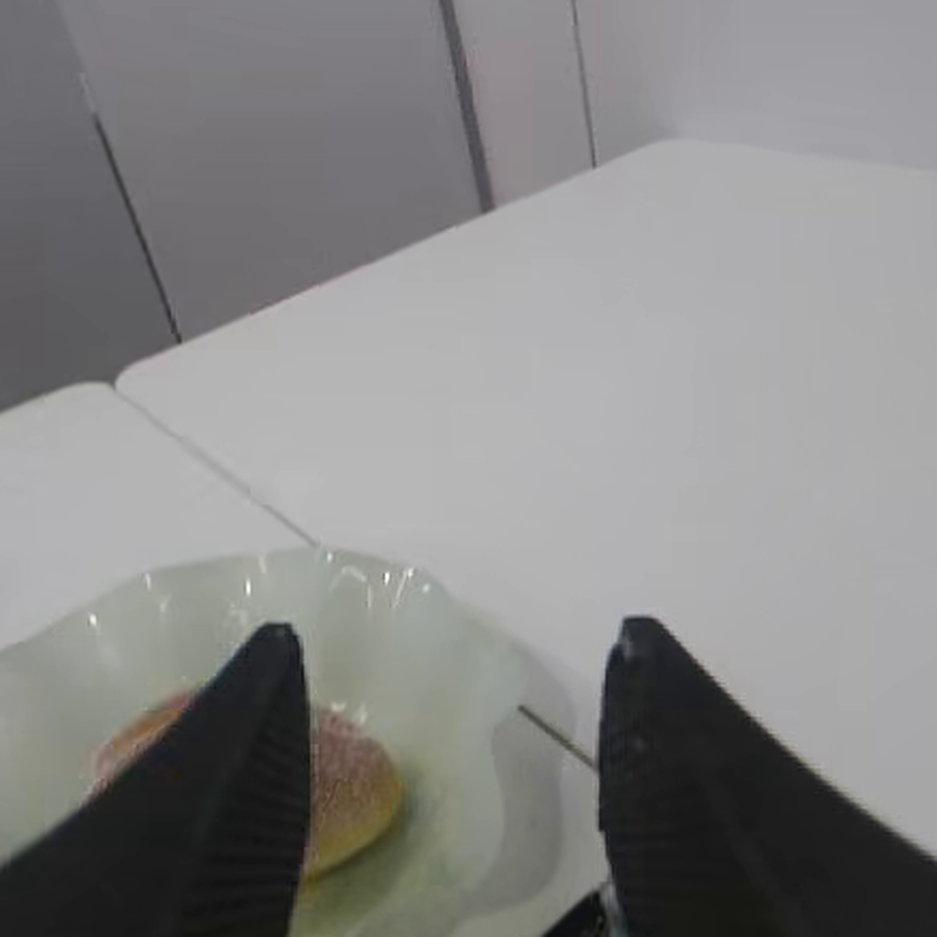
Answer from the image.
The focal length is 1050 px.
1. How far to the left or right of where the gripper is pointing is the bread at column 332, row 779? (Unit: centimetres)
3.5 to the left
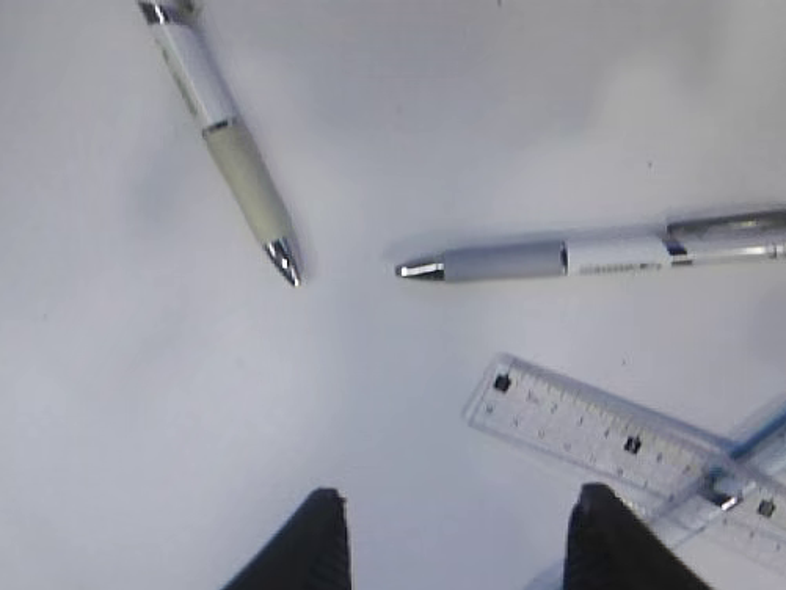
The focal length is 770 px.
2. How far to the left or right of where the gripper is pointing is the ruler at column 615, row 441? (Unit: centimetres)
5.8 to the right
